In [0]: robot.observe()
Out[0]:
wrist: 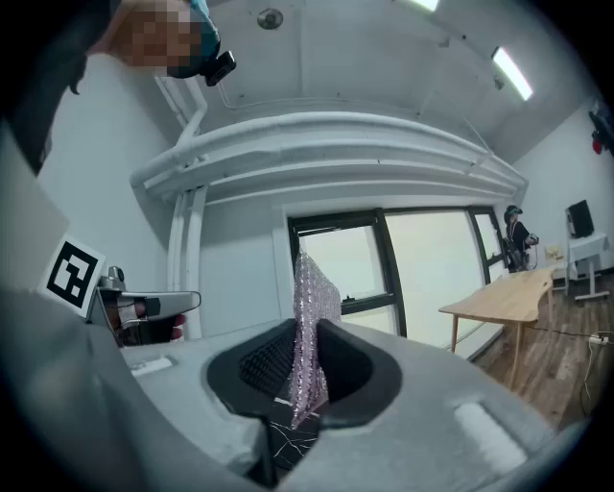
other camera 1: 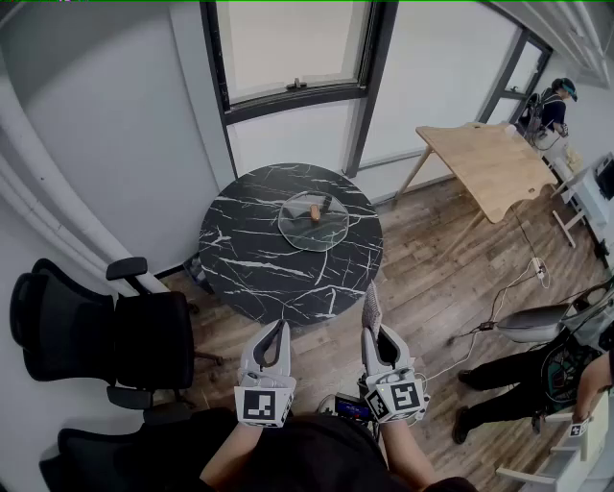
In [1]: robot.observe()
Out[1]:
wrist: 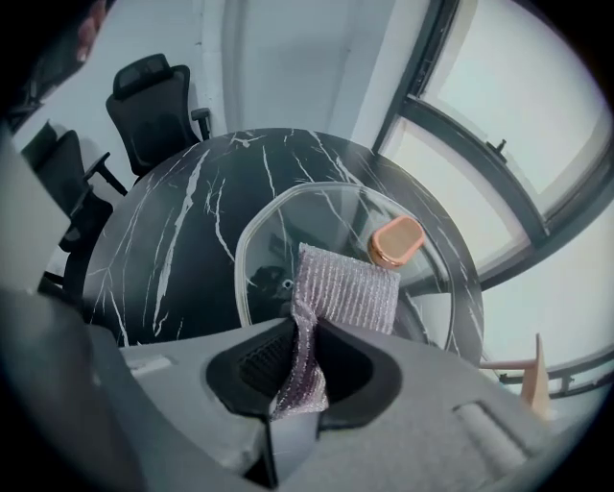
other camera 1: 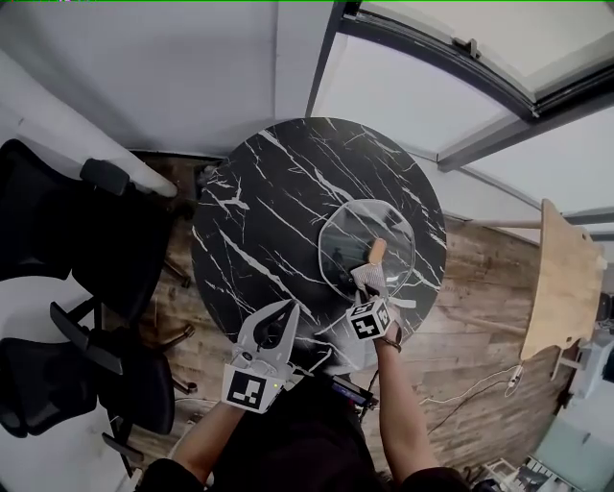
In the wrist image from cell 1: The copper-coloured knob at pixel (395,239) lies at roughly 4.4 inches from the camera.
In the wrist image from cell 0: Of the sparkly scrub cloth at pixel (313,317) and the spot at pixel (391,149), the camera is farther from the spot at pixel (391,149).
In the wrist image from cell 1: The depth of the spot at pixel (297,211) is 8.1 inches.
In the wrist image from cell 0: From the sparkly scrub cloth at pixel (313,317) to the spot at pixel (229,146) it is 39.8 inches.
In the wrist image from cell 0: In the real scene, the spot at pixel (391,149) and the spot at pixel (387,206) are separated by 24.8 inches, point to point.
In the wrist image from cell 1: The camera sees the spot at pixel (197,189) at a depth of 8.0 inches.
